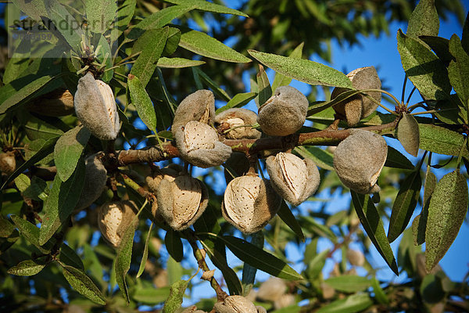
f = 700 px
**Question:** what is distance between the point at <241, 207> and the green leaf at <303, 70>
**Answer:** The distance is about 0.090 metres.

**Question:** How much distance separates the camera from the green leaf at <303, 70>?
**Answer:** Roughly 0.416 metres from the viewpoint.

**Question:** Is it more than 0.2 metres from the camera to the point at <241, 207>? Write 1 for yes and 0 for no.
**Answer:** 1

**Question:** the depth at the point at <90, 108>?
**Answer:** It's roughly 0.388 metres from the lens.

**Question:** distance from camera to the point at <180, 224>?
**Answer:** It's 0.433 metres away.

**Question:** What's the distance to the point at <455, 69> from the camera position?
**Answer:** It's 0.402 metres away.

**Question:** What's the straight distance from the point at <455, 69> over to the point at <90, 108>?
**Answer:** roughly 0.208 metres

